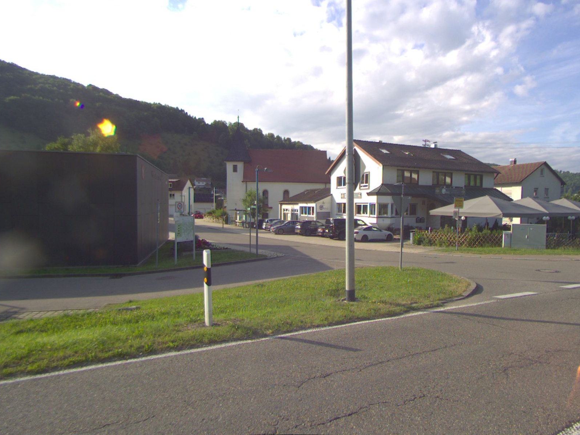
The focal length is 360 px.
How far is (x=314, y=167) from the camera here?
227 ft

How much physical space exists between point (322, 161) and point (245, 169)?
15094mm

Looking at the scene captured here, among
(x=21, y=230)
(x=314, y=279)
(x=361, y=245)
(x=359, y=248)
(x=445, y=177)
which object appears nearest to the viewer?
(x=314, y=279)

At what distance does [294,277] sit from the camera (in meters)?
11.7

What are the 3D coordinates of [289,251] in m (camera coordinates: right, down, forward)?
(0.00, 1.94, 21.45)

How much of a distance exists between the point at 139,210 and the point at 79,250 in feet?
11.5

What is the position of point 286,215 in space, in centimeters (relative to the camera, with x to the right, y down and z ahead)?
(-43, -35, 5268)

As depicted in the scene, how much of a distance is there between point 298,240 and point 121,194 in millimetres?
15981

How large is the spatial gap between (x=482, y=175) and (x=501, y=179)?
10.1 m

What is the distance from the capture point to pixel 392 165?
35723 mm

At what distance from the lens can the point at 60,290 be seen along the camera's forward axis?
1230cm

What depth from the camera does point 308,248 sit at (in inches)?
912

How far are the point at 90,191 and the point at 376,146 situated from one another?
28.7 meters

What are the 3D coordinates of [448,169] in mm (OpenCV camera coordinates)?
(17280, -5027, 38836)

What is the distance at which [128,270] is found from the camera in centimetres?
1626

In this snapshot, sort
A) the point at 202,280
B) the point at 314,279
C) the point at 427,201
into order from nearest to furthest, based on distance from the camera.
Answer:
the point at 314,279, the point at 202,280, the point at 427,201

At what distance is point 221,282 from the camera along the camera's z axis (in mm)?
12802

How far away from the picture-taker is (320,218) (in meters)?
44.0

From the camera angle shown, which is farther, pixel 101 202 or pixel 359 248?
pixel 359 248

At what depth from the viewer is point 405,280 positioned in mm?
9629

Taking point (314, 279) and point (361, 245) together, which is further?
point (361, 245)

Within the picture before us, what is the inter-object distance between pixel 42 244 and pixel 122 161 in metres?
5.58

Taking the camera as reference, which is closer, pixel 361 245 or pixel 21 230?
pixel 21 230
